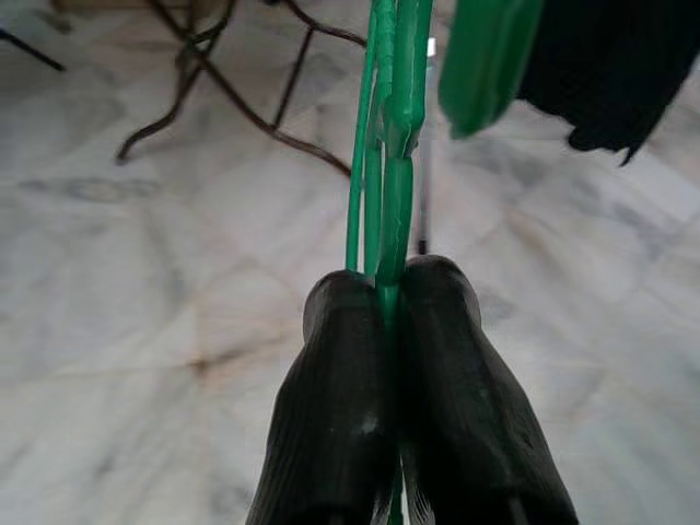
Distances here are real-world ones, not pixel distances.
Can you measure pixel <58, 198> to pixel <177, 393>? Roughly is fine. 608 mm
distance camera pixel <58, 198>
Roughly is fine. 1049 mm
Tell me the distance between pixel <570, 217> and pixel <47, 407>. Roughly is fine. 1075 mm
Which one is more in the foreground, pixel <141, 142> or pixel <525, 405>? Pixel <525, 405>
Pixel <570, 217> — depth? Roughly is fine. 932 mm
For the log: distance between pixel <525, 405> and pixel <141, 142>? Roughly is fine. 1276 mm
